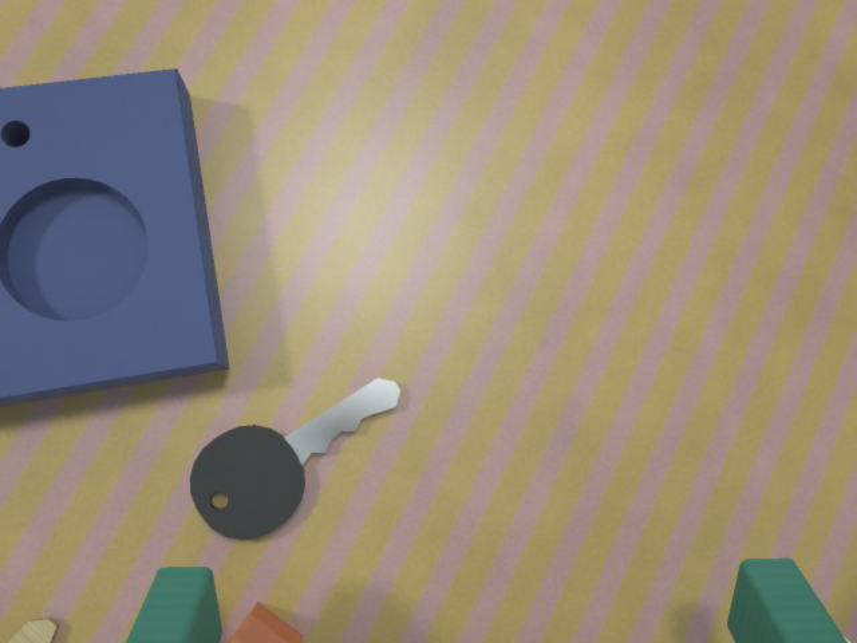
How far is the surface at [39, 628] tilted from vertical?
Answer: Approx. 90°.
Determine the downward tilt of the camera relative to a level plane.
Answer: Approx. 80°.
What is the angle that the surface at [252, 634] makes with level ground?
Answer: Approx. 0°.
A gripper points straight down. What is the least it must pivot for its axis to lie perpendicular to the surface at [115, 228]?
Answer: Approx. 0°.
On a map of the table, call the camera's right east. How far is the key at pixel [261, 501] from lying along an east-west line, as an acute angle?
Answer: Approx. 24°.
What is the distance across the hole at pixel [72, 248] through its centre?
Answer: Approx. 1.3 inches.
